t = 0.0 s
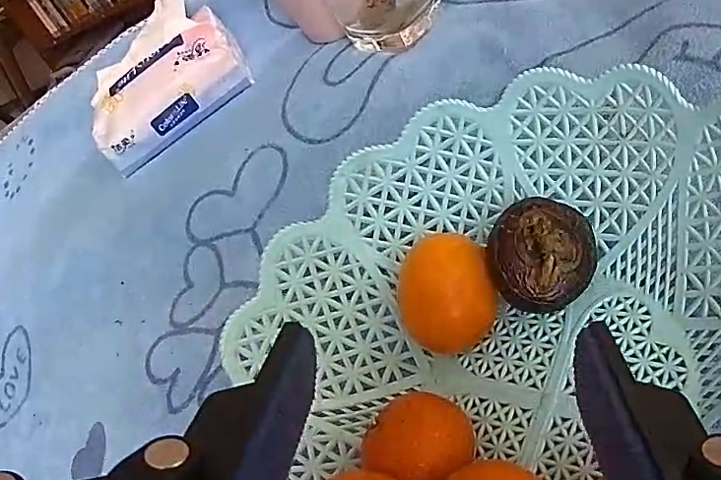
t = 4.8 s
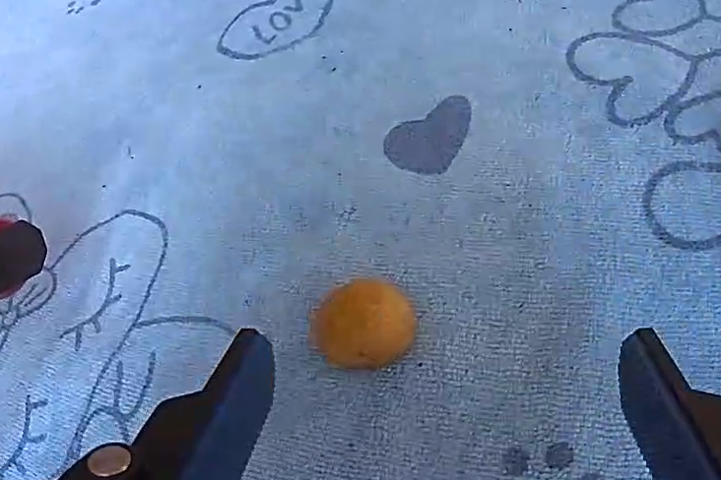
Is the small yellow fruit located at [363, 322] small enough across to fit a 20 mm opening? Nope
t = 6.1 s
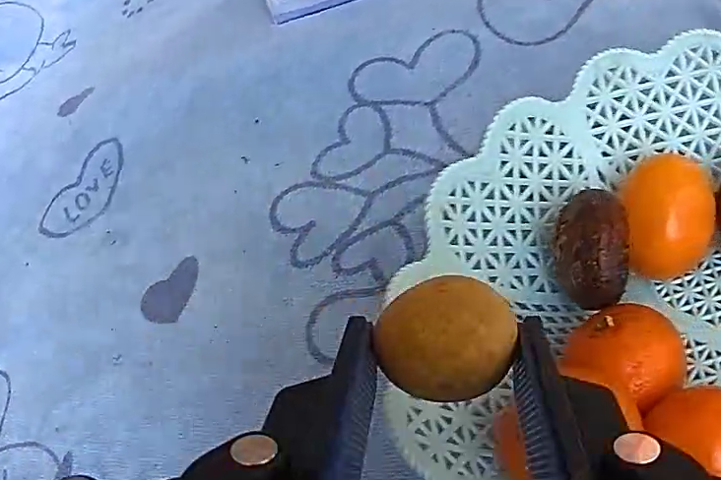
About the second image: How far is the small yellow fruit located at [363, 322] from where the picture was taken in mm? 158
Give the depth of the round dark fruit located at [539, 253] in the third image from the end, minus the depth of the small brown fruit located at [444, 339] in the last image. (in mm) 94
